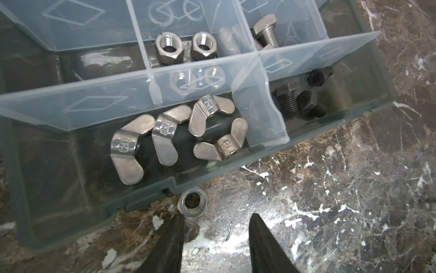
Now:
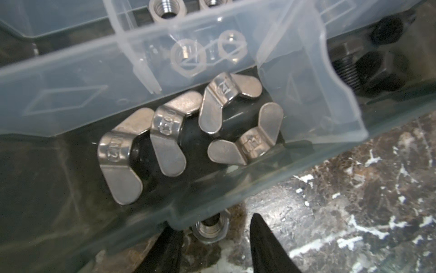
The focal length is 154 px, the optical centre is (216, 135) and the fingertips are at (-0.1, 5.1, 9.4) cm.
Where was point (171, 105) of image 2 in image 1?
[168, 114]
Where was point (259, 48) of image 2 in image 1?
[233, 81]
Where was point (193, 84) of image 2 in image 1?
[185, 100]
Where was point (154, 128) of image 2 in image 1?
[156, 130]
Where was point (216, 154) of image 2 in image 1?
[200, 152]
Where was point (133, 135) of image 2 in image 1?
[137, 134]
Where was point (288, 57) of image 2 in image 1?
[251, 89]
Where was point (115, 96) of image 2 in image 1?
[127, 104]
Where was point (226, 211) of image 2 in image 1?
[205, 195]
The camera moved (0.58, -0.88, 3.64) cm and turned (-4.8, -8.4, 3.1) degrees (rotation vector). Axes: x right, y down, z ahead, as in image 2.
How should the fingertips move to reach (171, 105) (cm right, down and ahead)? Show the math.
In image 1: (168, 114)
Lens distortion: small
With the camera's turn undone = (168, 114) rotated by (4.8, 8.4, -3.1) degrees = (190, 104)
Shift in x = 190 − 171 = 19 px
Pixels from centre = 190 − 216 = -26 px
Depth = (focal length × move right − pixels from centre × move ahead) / shift = (154 × 0.58 − (-26) × 3.64) / 19 = (89.32 − (-94.64)) / 19 = 183.96 / 19 = 9.7 cm
Right of the camera = (x − centre x) × depth / focal length = (171 − 216) × 9.7 / 154 = -2.8 cm
Down from the camera = (y − centre y) × depth / focal length = (105 − 135) × 9.7 / 154 = -1.9 cm
From the fingertips = (right, down, depth) − fingertips = (-2.8, -1.9, 9.7) − (-0.1, 5.1, 9.4) = (-2.7, -7.0, 0.3) cm
Would the fingertips close on that exact spot? no
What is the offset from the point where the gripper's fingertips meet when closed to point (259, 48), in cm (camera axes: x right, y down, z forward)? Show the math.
In image 1: (233, 81)
Lens distortion: small
With the camera's turn undone = (233, 81) rotated by (4.8, 8.4, -3.1) degrees = (254, 63)
Shift in y = 63 − 48 = 15 px
Pixels from centre = 63 − 135 = -72 px
Depth = (focal length × move down − pixels from centre × move ahead) / shift = (154 × (-0.88) − (-72) × 3.64) / 15 = (-135.52 − (-262.08)) / 15 = 126.56 / 15 = 8.4 cm
Right of the camera ≈ 2.3 cm
Down from the camera ≈ -4.5 cm
From the fingertips = (right, down, depth) − fingertips = (2.3, -4.5, 8.4) − (-0.1, 5.1, 9.4) = (2.4, -9.6, -1.0) cm
Would the fingertips close on that exact spot? no
